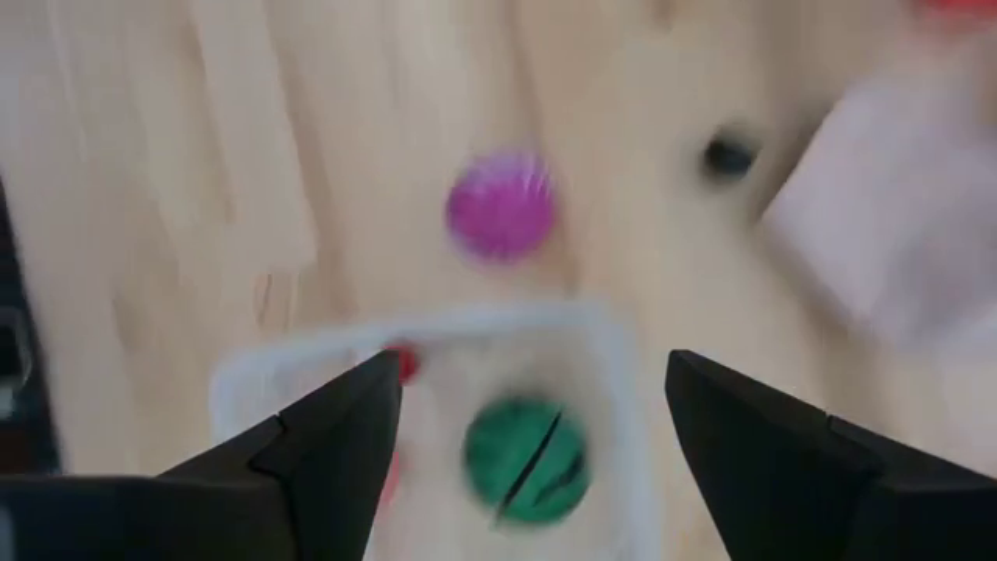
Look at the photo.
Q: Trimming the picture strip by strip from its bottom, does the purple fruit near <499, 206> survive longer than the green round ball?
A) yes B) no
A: A)
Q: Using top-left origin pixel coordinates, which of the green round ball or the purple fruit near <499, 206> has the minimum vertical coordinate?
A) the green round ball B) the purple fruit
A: B)
